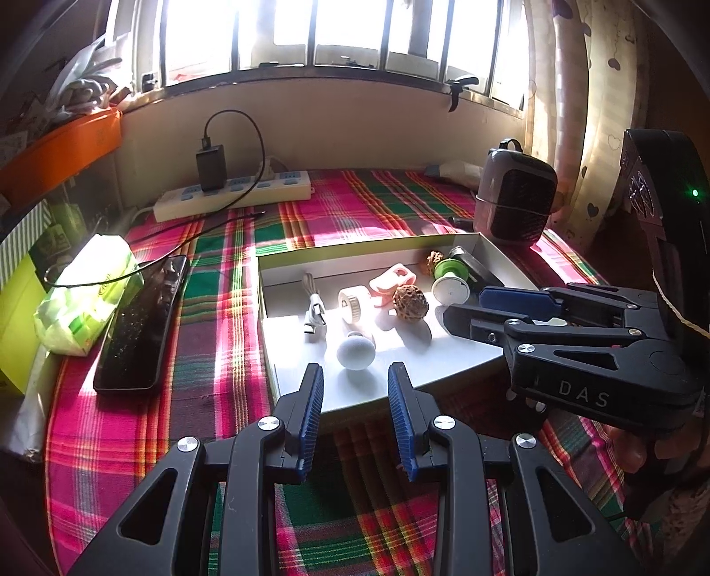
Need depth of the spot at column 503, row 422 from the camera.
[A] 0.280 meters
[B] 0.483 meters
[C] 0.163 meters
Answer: C
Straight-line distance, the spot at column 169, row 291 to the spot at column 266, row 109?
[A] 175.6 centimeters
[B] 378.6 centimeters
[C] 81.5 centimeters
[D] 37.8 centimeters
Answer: D
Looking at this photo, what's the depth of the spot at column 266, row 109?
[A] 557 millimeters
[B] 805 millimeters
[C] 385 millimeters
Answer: C
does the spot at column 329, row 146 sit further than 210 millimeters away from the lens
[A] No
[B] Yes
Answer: B
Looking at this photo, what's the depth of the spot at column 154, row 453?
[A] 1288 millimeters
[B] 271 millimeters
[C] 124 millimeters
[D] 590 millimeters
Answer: C
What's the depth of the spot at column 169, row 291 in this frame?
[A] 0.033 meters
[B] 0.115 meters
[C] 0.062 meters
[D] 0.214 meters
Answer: D
